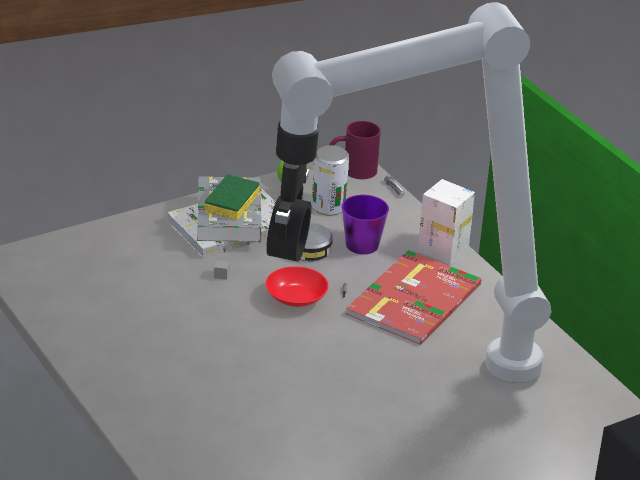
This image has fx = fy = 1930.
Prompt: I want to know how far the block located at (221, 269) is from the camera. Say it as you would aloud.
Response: Three hundred forty-nine centimetres

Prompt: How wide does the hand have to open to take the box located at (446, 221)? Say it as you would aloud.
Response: Nine centimetres

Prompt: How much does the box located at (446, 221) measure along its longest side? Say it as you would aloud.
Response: Fifteen centimetres

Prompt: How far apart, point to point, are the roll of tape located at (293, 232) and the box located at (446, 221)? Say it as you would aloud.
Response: Sixty-one centimetres

